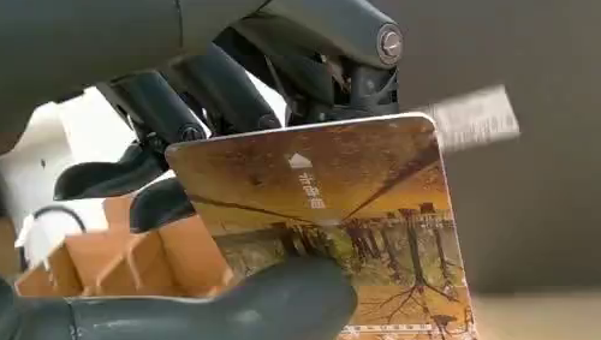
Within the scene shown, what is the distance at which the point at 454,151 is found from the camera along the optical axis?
0.30m

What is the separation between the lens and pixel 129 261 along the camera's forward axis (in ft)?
1.04

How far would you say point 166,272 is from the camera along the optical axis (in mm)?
331

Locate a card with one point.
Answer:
(345, 230)

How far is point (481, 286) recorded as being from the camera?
0.35 meters

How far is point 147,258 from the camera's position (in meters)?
0.32
